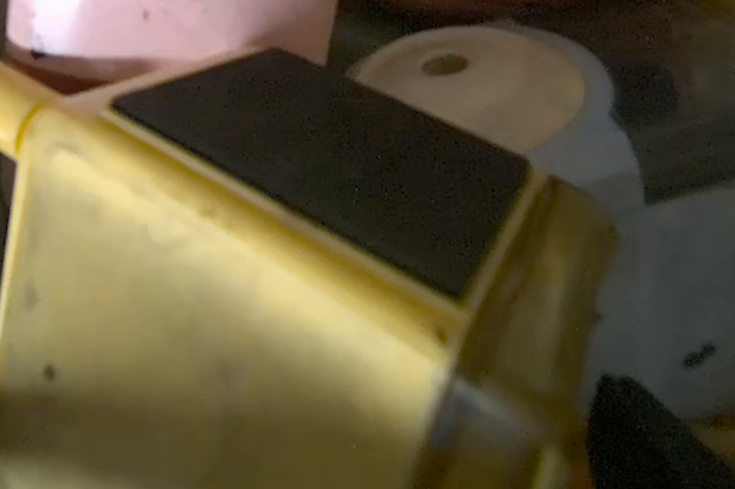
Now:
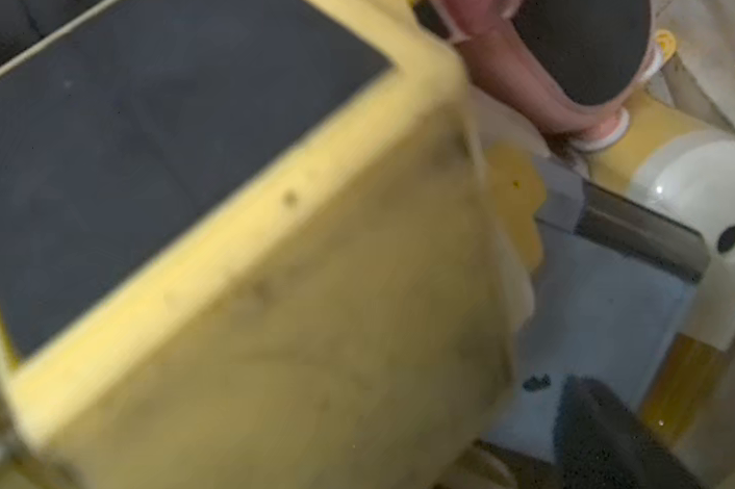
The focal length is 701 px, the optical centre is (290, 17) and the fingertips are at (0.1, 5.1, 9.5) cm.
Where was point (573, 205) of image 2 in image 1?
[627, 181]
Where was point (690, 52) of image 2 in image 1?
out of view
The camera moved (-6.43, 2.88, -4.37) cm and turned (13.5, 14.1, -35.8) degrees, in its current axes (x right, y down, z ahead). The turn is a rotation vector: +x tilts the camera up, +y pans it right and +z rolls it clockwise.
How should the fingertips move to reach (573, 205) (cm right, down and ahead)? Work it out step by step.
Same point in image 1: (627, 181)
Lens distortion: small
Without the rotation = (627, 181) rotated by (-13.5, -14.1, 35.8) degrees = (255, 471)
Parallax in x = 255 - 573 = -318 px
Pixels from centre = 255 - 290 = -35 px
Depth = (focal length * move right - pixels from centre * move ahead) / parallax = (701 * (-6.43) - (-35) * (-4.37)) / (-318) = (-4507.43 - 152.95) / (-318) = -4660.38 / (-318) = 14.7 cm
Right of the camera ≈ 5.9 cm
Down from the camera ≈ 3.7 cm
Offset = (right, down, depth) - fingertips = (5.9, 3.7, 14.7) - (0.1, 5.1, 9.5) = (5.8, -1.4, 5.2) cm
Between the fingers? no
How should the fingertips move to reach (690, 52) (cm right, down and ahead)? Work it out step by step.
Same point in image 1: out of view, so can't triangulate
Depth by eye ≈ 21.6 cm
Right of the camera = (x - centre x) * depth / focal length = (690 - 290) * 21.6 / 701 = 12.3 cm
Down from the camera = (y - centre y) * depth / focal length = (52 - 17) * 21.6 / 701 = 1.1 cm
Offset = (right, down, depth) - fingertips = (12.3, 1.1, 21.6) - (0.1, 5.1, 9.5) = (12.2, -4.0, 12.1) cm
Between the fingers? no
